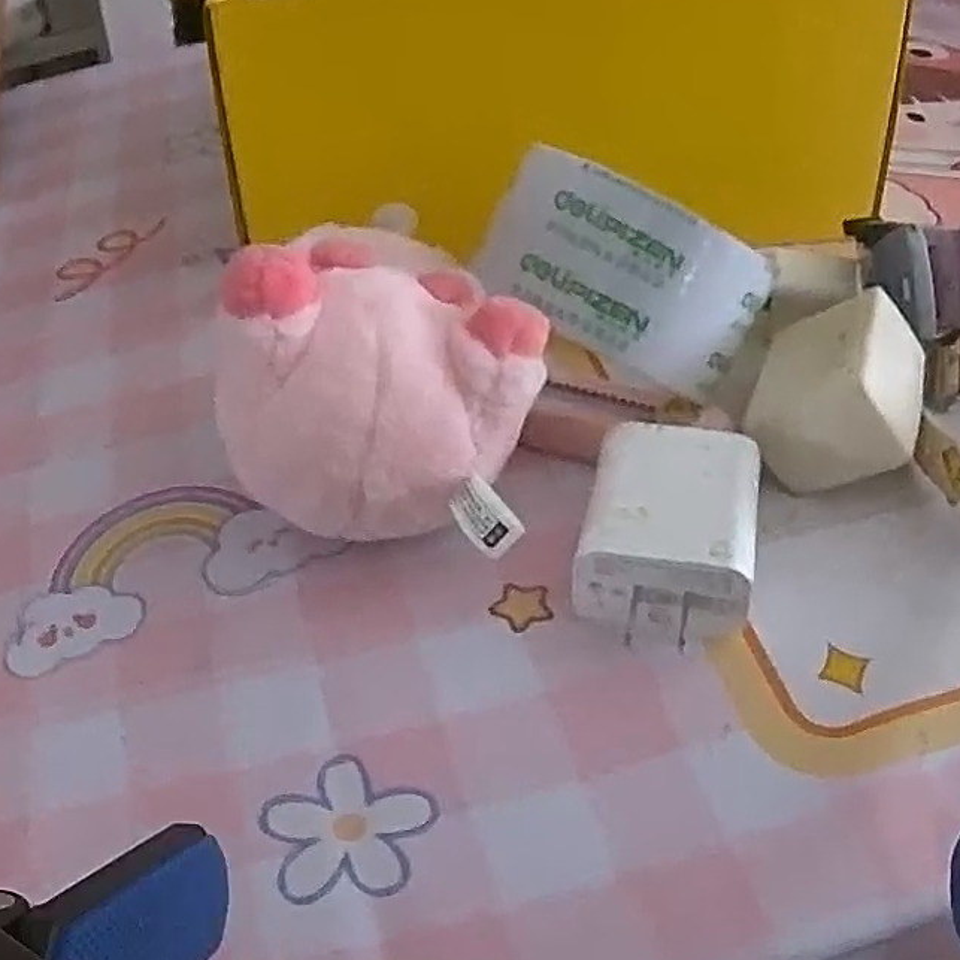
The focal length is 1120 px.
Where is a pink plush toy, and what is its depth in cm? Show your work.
Location: (368, 399)
Opposite edges: (218, 348), (513, 445)
Apparent span = sqrt((513 - 218)^2 + (445 - 348)^2) = 311 px
True span: about 7.7 cm
Distance from the camera = focal length * true span / apparent span = 1120 * 7.7 / 311 = 27.7 cm
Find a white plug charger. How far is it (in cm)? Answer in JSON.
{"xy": [669, 536], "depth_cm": 27.0}
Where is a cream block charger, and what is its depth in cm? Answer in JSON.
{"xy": [838, 391], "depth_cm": 28.9}
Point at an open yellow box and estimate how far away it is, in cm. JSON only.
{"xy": [562, 85], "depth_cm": 34.1}
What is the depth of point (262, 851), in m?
0.238
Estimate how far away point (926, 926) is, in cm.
23.0
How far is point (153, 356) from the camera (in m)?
0.364
